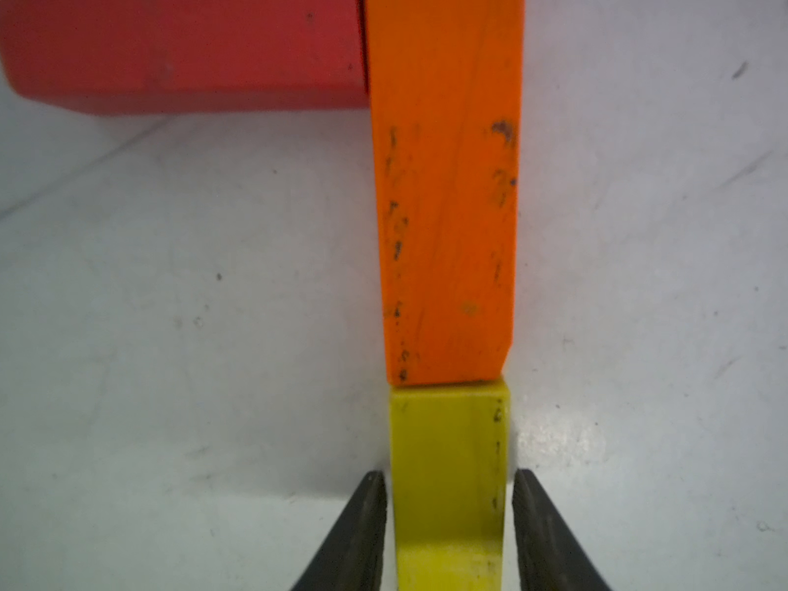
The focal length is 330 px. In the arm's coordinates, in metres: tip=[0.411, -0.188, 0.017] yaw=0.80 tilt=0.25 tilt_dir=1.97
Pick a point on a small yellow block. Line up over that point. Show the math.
Small yellow block: at (445, 449)
Going straight down, the gripper lands at: (442, 484)
Error right in the image ≈ 0.000 m
Error up in the image ≈ 0.022 m
Image right, in the arm's axes = (cos(yaw), sin(yaw)) = (cos(0.80), sin(0.80)) = (0.697, 0.717)
Image up, in the arm's axes = (-sin(yaw), cos(yaw)) = (-0.717, 0.697)
Move = error right × image right + error up × image up = 0.000 × (0.697, 0.717) + 0.022 × (-0.717, 0.697) = (-0.016, 0.015) m
Goal = tip + move = (0.411, -0.188) + (-0.016, 0.015) = (0.395, -0.173) m
Distance to move = √((-0.016)² + 0.015²) = 0.022 m
Lined up already (within 0.02 m)? 0.022 ≥ 0.02, so no
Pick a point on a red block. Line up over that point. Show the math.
Red block: at (182, 50)
Going straight down, the gripper lands at: (442, 484)
Error right in the image ≈ -0.043 m
Error up in the image ≈ 0.095 m
Image right, in the arm's axes = (cos(yaw), sin(yaw)) = (cos(0.80), sin(0.80)) = (0.697, 0.717)
Image up, in the arm's axes = (-sin(yaw), cos(yaw)) = (-0.717, 0.697)
Move = error right × image right + error up × image up = -0.043 × (0.697, 0.717) + 0.095 × (-0.717, 0.697) = (-0.098, 0.035) m
Goal = tip + move = (0.411, -0.188) + (-0.098, 0.035) = (0.313, -0.153) m
Distance to move = √((-0.098)² + 0.035²) = 0.104 m
Lined up already (within 0.02 m)? 0.104 ≥ 0.02, so no
